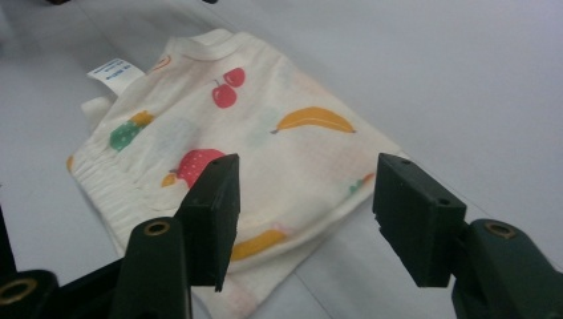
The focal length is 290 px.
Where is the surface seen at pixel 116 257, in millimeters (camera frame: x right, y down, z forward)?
(-86, 51, 150)

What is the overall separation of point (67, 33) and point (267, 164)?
24.6 centimetres

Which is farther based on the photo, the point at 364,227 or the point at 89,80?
the point at 89,80

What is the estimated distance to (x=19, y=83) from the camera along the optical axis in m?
0.232

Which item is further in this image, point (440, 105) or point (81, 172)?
point (440, 105)

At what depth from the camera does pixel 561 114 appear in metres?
0.176

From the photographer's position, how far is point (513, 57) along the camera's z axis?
0.675 feet

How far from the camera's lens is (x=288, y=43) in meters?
0.234

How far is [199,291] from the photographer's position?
0.134 m

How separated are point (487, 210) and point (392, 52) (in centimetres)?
13.1

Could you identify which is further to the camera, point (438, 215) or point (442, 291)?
point (442, 291)

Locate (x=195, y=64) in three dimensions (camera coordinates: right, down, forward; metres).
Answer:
(-0.056, -0.062, 0.188)

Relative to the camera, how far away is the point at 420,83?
0.200 metres

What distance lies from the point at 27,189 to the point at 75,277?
73 mm

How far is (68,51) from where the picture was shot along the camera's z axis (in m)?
0.251

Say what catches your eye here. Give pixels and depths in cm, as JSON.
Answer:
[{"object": "cloth", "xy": [266, 125], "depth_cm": 17.8}]

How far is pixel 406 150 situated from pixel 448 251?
4.34 inches

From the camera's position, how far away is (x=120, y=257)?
0.478ft
